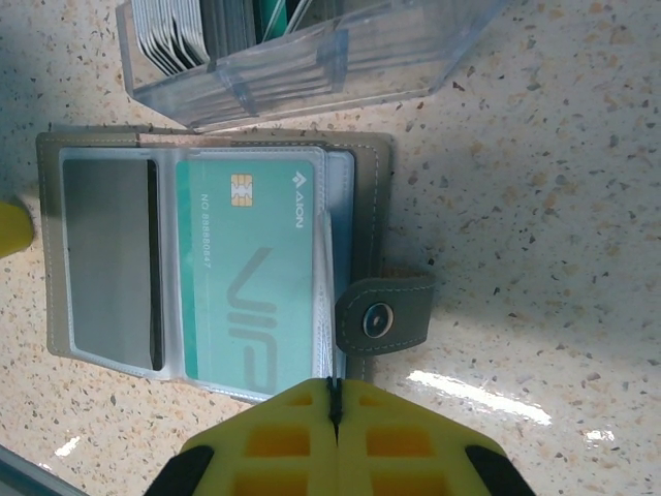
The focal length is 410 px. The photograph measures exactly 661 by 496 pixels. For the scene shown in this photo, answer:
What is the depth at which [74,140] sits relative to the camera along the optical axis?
0.18m

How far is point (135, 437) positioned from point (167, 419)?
26 millimetres

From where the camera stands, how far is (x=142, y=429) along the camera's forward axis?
0.19 metres

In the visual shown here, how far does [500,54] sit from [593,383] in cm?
10.2

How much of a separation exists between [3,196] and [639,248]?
0.27 meters

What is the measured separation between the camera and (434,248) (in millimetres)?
131

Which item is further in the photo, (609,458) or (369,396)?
(609,458)

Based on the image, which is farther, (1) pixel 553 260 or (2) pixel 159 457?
(2) pixel 159 457

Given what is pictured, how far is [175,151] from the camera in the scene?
6.06 inches

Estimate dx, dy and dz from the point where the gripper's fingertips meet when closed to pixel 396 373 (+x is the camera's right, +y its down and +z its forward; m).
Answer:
(0.021, 0.008, 0.050)

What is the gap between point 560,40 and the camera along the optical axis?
0.11 meters

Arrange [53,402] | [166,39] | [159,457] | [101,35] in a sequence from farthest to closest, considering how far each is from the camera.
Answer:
[53,402] → [159,457] → [101,35] → [166,39]

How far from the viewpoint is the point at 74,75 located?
0.17 m

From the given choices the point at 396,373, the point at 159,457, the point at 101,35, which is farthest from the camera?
the point at 159,457

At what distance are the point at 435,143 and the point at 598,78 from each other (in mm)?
46

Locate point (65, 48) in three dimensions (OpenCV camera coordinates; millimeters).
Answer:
(-115, -88, 173)

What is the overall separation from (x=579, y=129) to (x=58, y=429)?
273 mm

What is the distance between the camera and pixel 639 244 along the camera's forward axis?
11.2cm

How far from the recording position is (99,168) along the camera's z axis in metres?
0.17

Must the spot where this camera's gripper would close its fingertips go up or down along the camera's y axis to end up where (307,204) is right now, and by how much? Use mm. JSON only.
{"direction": "up", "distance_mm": 51}

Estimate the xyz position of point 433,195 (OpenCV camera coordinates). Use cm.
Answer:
(3.2, -1.8, 12.9)

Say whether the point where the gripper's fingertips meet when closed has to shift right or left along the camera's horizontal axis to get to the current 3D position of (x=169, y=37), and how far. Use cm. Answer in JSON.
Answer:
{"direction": "left", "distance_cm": 3.8}

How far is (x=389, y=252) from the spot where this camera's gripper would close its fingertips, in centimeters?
5.9

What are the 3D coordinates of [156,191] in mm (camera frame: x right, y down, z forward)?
(-68, -24, 156)

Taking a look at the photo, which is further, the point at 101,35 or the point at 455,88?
the point at 101,35

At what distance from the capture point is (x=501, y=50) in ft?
0.38

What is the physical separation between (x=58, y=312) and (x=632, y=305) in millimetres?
231
